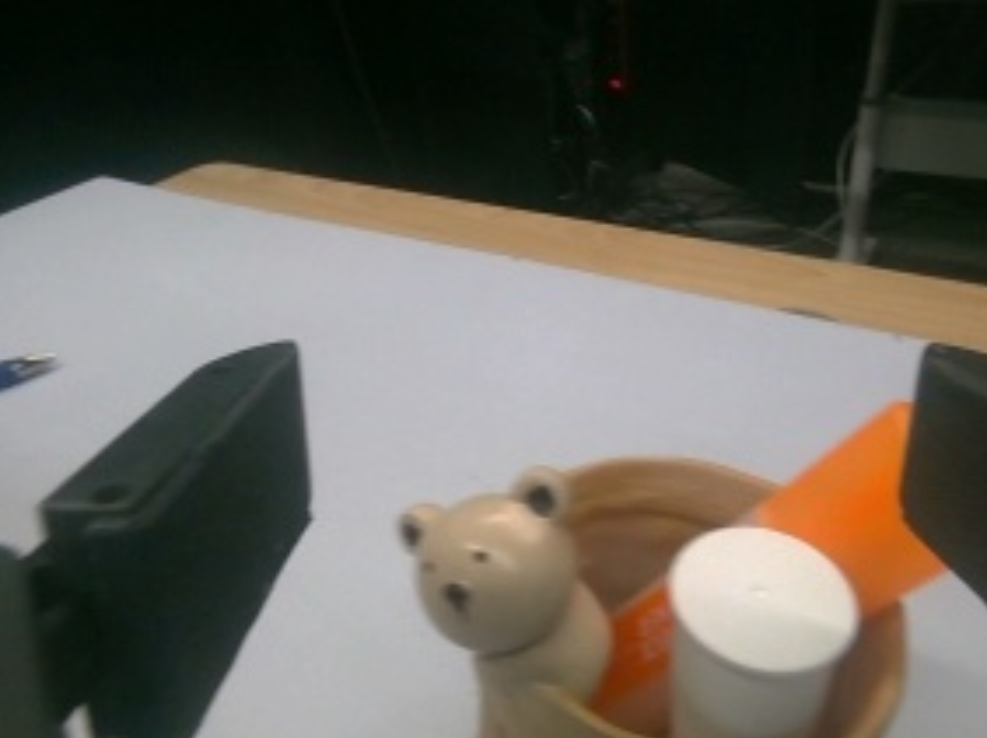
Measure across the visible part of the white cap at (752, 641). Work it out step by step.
Actual size ≈ 2.5 cm
Endpoints: (673, 641), (852, 641)
Size in pixels = 852 - 673 = 179 px
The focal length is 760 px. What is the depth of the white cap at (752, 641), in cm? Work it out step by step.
Distance = focal length * actual size / size in pixels = 760 * 2.5 / 179 = 10.6 cm
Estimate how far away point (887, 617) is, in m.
0.130
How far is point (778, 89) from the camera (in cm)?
171.5
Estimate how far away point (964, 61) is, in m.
1.662
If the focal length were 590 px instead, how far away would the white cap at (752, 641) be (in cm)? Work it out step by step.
Distance = focal length * actual size / size in pixels = 590 * 2.5 / 179 = 8.2 cm
